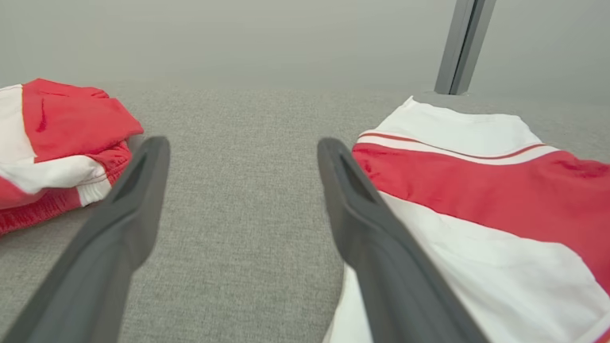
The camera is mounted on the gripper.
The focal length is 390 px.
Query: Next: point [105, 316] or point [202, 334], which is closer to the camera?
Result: point [105, 316]
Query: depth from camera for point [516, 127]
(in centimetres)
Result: 37.0
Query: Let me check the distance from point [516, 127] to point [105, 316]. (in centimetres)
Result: 38.3
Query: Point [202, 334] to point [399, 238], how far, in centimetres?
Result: 15.9
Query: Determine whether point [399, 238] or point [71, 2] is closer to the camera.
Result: point [399, 238]
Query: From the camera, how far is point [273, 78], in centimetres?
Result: 76.1
